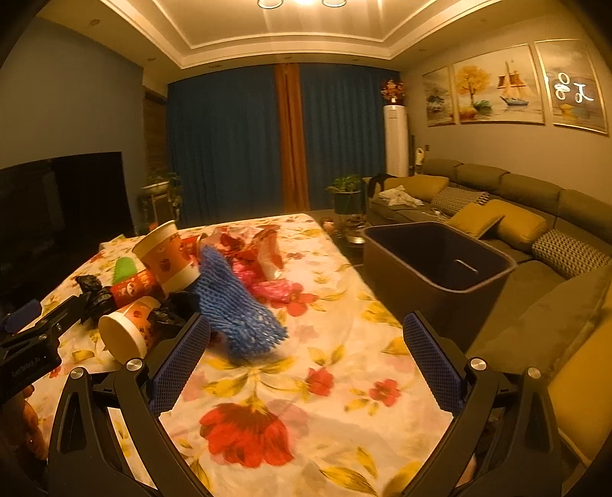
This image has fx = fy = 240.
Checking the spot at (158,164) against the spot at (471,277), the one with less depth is the spot at (471,277).
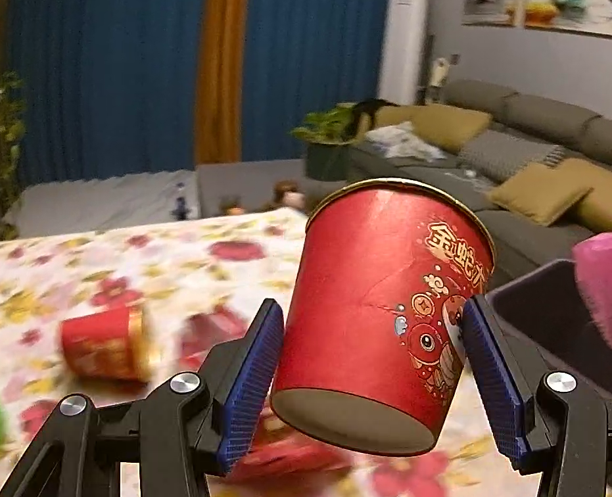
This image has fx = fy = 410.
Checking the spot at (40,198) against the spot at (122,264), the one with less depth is the spot at (122,264).
